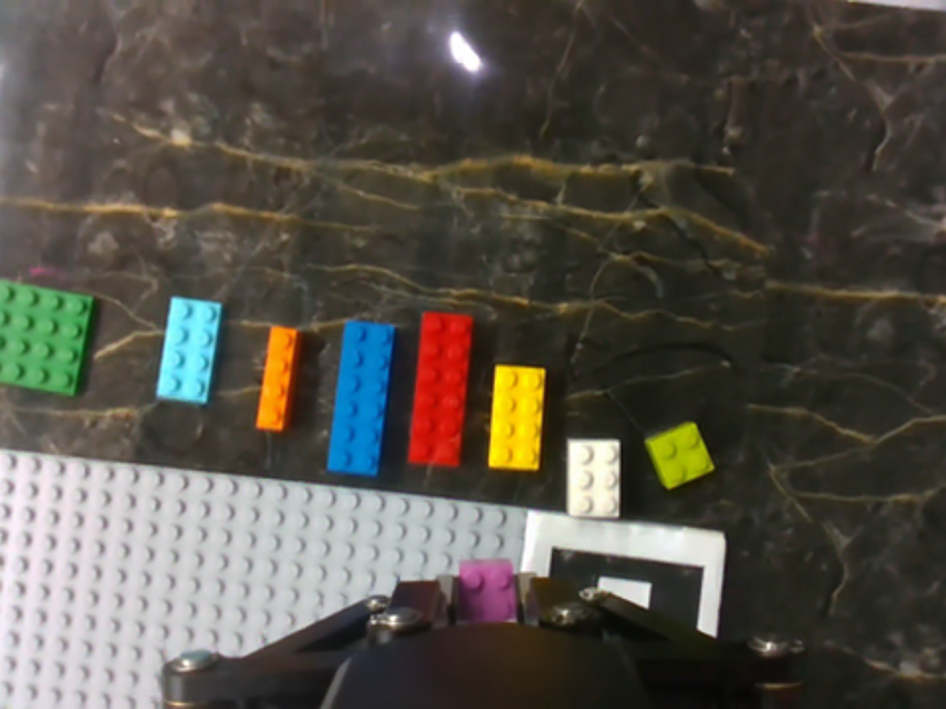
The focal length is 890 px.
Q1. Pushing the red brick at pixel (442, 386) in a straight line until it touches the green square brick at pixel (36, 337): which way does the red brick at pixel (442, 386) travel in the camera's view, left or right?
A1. left

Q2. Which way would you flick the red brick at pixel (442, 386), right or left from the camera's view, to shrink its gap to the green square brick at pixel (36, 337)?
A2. left

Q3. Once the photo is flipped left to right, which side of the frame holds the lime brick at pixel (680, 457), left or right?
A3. left

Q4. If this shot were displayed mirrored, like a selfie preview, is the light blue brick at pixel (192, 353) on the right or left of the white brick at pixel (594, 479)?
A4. right

